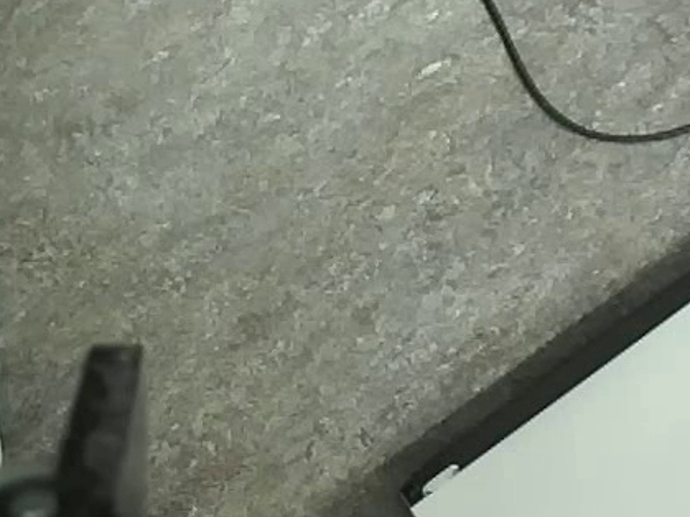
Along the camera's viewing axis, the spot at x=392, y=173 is one hundred twenty-four centimetres out.
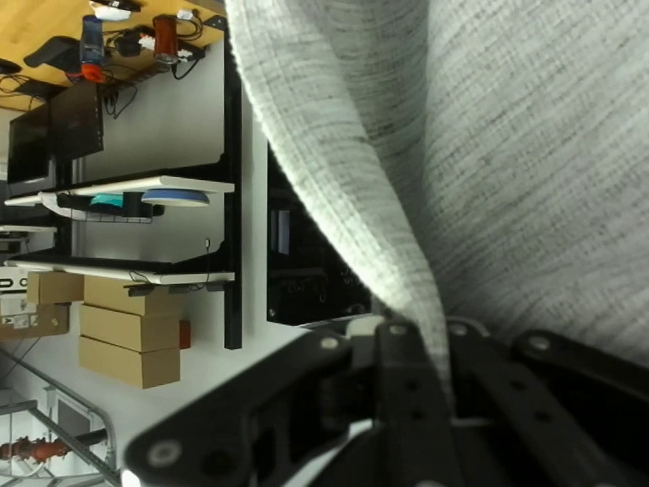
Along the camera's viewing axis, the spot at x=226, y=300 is one hundred eighty-two centimetres out.
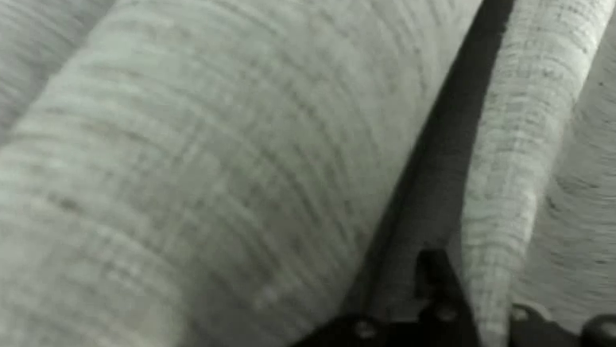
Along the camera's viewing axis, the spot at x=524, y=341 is eleven centimetres out.
